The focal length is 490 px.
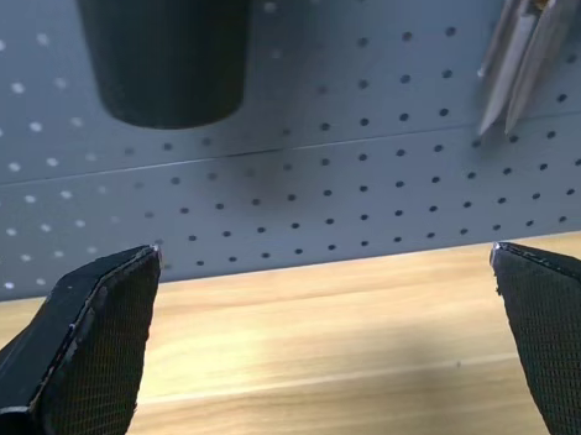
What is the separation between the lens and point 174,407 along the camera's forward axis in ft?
0.90

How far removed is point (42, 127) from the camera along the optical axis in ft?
0.91

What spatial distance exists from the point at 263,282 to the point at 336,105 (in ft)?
0.43

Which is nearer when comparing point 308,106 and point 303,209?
point 308,106

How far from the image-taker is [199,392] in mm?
280

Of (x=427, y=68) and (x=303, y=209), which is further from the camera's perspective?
(x=303, y=209)

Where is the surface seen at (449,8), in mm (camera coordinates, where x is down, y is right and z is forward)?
(-108, 82, 252)

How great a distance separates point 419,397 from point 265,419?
3.33 inches

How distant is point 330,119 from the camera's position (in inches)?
11.46

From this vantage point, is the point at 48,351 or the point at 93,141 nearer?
the point at 48,351

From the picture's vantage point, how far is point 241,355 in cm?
29.7

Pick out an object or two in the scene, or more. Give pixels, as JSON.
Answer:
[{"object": "cup", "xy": [166, 20]}]

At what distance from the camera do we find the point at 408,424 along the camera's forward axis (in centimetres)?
25.3

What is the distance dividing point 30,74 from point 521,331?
26.4 centimetres

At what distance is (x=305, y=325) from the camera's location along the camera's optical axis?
1.016 feet

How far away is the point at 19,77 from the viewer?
256mm

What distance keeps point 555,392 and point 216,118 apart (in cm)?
16.0

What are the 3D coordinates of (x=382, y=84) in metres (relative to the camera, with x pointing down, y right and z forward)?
(-0.076, 0.052, 0.278)
